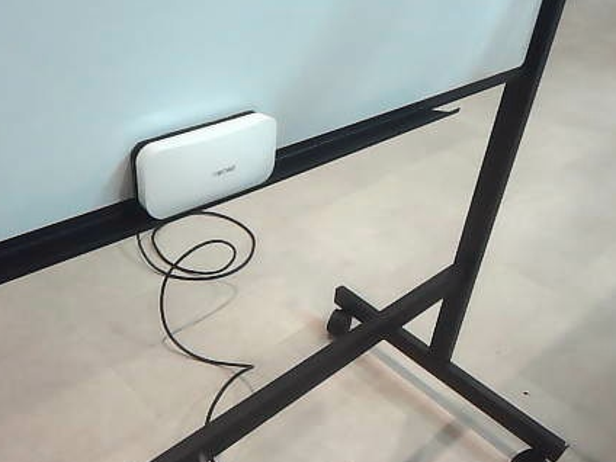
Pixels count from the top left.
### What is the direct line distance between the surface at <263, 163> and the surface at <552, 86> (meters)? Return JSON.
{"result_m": 2.458}

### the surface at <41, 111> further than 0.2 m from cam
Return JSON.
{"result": true}

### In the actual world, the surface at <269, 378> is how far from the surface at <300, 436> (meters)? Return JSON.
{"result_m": 0.145}

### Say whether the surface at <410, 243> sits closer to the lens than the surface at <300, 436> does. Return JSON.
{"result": false}

